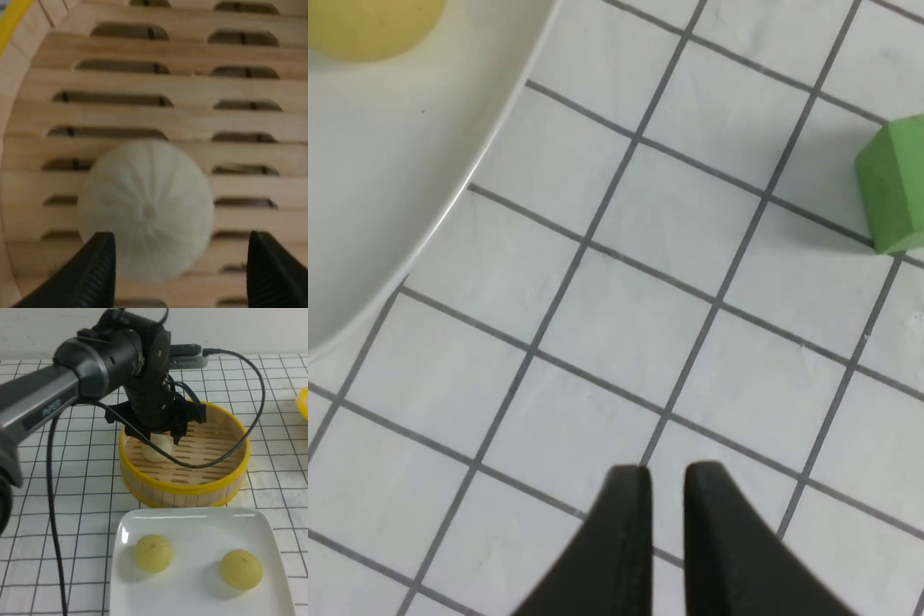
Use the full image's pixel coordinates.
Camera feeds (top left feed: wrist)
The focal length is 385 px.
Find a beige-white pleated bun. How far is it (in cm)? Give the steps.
Location: (146, 212)
Endpoints: (98, 158), (195, 263)
Apparent size = √((195 − 98)² + (263 − 158)²) = 143 px
True size ≈ 5.4 cm
Distance = focal length × true size / apparent size = 385 × 5.4 / 143 = 14.5 cm
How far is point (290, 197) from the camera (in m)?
0.178
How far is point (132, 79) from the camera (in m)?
0.176
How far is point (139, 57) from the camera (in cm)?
17.7
